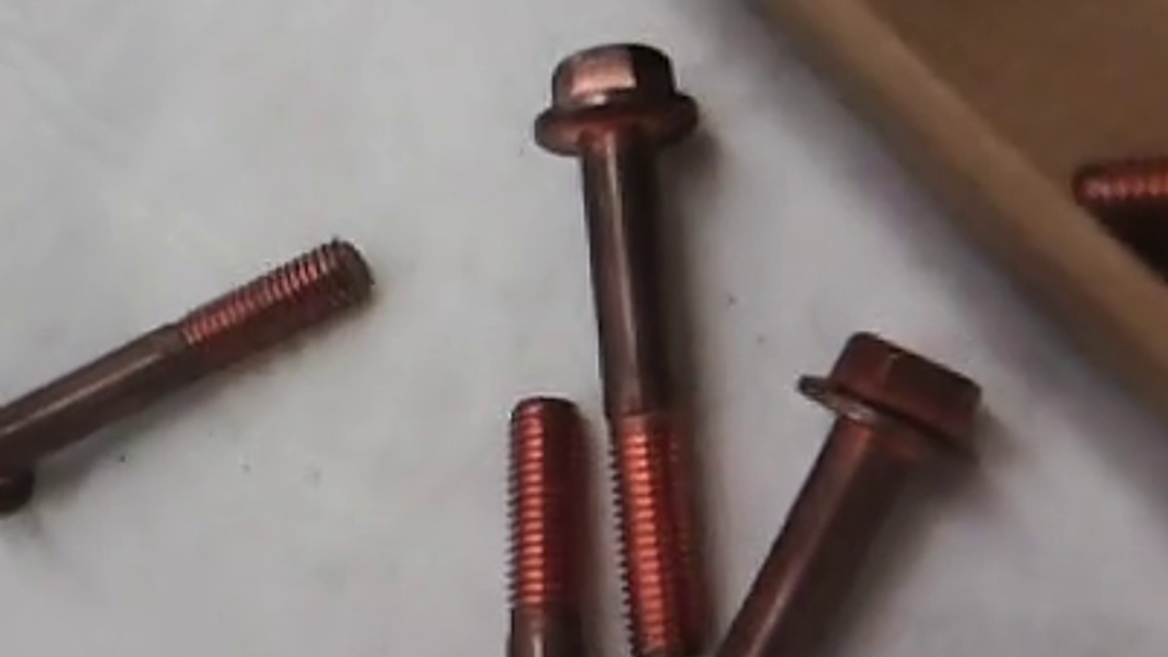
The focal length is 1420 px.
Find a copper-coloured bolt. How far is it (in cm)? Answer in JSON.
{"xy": [617, 114], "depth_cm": 15.7}
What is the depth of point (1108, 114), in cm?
14.7
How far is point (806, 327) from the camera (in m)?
0.16
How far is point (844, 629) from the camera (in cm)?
15.5
